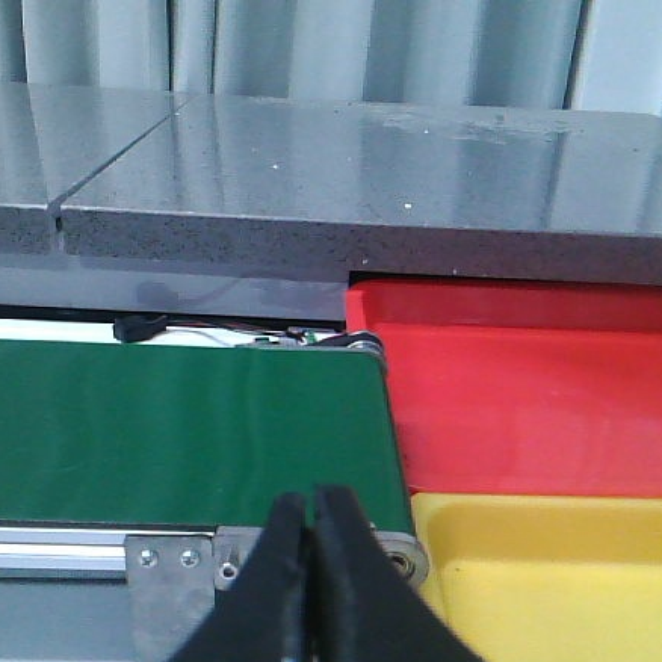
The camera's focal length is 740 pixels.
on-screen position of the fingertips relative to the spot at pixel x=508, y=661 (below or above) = above
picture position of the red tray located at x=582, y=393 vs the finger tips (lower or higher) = higher
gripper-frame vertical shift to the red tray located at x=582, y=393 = down by 138 mm
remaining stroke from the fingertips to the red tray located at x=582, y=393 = 368 mm
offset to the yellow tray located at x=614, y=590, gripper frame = right by 140 mm, down by 159 mm, forward by 192 mm
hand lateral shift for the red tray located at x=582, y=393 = right by 183 mm
